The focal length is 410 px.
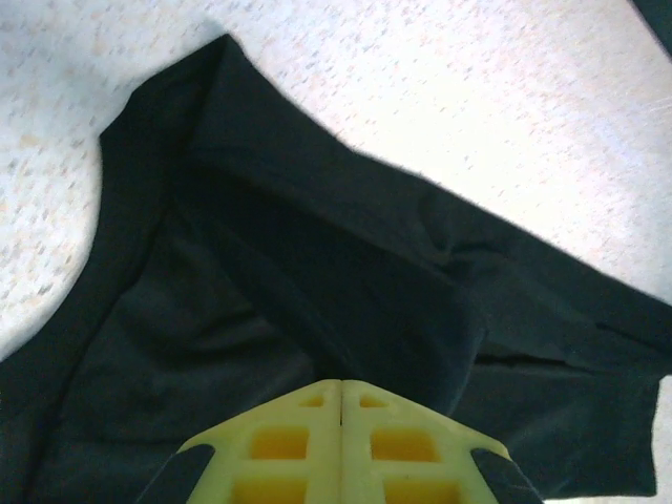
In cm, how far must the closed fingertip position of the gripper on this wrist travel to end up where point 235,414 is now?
18.5

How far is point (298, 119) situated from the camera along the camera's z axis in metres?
0.283

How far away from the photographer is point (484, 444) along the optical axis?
6.4 cm

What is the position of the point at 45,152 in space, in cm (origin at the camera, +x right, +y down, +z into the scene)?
(-15.2, -5.2, 21.1)

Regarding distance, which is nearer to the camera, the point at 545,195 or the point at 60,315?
the point at 60,315

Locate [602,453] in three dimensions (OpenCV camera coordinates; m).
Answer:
(0.312, 0.236, 0.473)

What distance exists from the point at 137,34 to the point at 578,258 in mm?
469

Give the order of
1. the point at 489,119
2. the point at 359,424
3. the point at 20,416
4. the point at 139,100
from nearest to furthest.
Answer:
the point at 359,424 < the point at 20,416 < the point at 139,100 < the point at 489,119

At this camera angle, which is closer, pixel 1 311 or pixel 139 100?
pixel 1 311

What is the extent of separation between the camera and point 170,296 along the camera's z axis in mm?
238

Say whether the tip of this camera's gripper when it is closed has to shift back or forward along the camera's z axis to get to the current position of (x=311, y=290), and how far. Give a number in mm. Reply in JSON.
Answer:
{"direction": "forward", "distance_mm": 150}

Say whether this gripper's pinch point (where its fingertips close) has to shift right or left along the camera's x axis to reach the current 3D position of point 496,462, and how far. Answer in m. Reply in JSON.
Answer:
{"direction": "right", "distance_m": 0.022}

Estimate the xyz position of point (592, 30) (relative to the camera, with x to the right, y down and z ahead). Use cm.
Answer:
(31.0, -26.6, 48.9)

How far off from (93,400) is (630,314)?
1.876 ft

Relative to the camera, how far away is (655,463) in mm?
543

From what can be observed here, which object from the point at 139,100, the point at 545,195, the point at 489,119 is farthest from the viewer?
the point at 545,195

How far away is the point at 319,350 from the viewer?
0.237 meters

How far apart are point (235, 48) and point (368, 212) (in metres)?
0.141

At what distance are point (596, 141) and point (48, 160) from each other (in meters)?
0.548

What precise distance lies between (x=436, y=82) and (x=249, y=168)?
19.8cm

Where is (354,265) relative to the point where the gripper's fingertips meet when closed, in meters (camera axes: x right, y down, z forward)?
(0.010, -0.026, 0.167)

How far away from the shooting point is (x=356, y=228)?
10.70 inches

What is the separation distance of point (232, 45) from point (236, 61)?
0.010 metres

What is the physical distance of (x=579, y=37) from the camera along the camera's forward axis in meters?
0.472

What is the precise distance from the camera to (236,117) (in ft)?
0.850

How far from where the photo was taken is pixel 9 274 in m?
0.203
